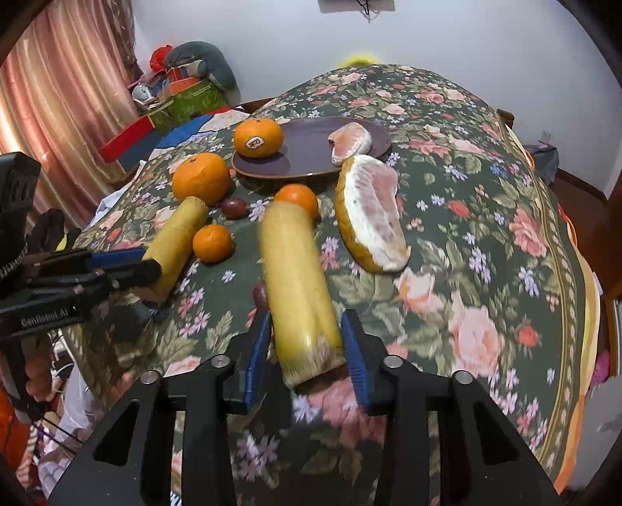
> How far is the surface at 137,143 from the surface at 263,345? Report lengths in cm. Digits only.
120.8
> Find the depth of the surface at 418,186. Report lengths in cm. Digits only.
20.0
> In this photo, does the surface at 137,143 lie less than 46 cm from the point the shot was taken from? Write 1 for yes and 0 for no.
0
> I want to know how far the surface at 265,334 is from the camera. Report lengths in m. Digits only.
0.099
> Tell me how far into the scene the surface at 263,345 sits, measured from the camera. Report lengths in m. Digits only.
0.093
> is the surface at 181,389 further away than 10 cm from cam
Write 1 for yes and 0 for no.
0
